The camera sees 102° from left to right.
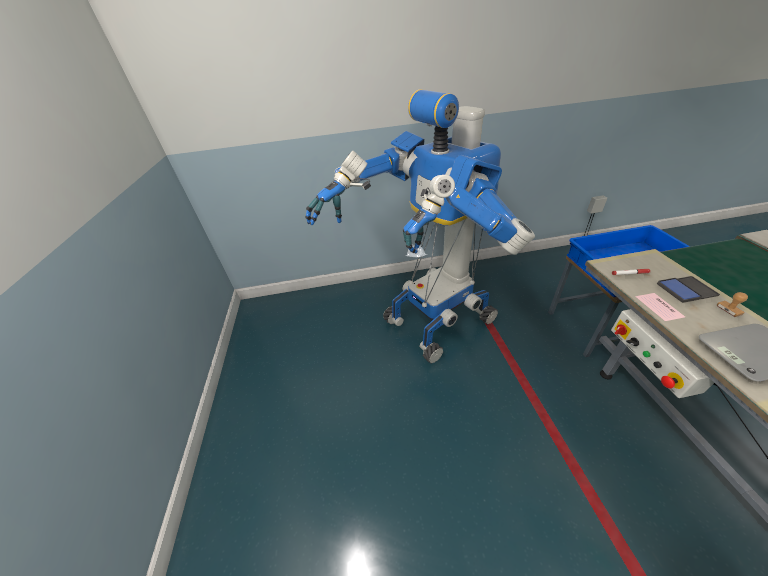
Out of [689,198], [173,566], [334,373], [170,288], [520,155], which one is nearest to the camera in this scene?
[173,566]

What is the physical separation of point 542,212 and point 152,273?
2585 millimetres

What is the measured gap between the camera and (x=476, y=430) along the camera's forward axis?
1.552 m

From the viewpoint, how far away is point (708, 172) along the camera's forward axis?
2.483m

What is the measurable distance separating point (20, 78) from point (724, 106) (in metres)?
3.736

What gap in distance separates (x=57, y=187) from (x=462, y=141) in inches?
60.19

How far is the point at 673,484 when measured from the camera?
131.8cm

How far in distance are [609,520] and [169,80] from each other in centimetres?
280.2

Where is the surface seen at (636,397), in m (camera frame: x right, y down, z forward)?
(1.307, 0.567, 1.618)

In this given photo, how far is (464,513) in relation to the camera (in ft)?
4.255

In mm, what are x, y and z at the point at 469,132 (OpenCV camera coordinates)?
(372, -677, 1361)

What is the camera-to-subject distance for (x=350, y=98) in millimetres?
1747

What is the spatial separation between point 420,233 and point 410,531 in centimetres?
118.8

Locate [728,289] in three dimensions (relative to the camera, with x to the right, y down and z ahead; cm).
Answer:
(125.1, 0.5, 113.5)

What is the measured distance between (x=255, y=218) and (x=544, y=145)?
2.006m

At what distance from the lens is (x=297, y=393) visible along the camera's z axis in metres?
1.788

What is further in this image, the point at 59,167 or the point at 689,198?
the point at 689,198

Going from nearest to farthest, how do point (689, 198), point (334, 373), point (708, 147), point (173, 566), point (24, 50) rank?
point (24, 50)
point (173, 566)
point (334, 373)
point (708, 147)
point (689, 198)

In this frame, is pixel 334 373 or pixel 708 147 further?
pixel 708 147

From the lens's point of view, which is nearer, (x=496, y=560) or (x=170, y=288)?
(x=496, y=560)

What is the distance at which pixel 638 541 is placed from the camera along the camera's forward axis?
3.899 feet

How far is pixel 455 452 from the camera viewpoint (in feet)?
4.859

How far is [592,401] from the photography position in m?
1.620
